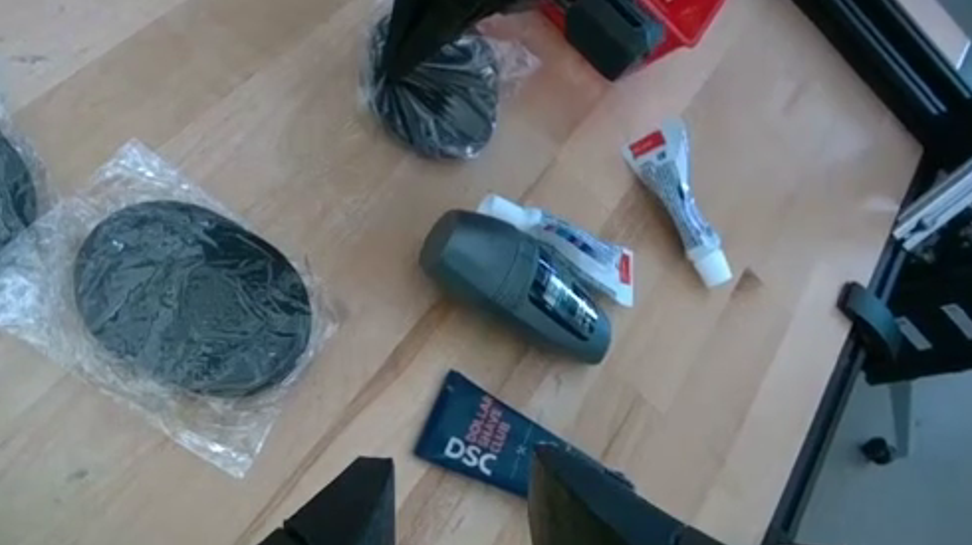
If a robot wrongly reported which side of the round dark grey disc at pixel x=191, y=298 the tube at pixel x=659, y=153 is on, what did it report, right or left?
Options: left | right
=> left
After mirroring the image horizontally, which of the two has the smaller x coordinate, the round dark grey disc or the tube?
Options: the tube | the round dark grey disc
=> the tube
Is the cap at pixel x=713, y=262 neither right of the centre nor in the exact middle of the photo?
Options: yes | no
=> no
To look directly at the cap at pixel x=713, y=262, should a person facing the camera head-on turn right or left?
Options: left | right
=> left
